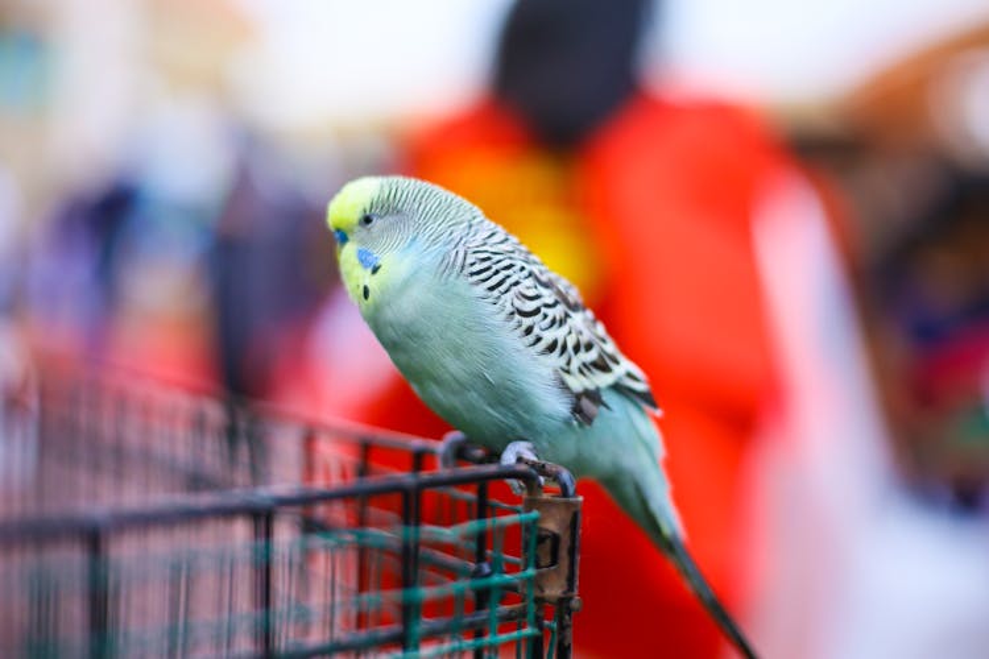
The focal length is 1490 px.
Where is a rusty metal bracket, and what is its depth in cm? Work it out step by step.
Pixel: (557, 546)
Edges: (555, 497), (557, 604)
Size in pixels = √((557 - 555)² + (604 - 497)²) = 107 px
Physical size ≈ 3.0 cm
Depth = focal length · physical size / size in pixels = 1490 · 3.0 / 107 = 41.8 cm
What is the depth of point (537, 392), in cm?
41.5
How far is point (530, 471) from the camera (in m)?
0.413
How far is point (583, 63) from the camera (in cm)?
60.9
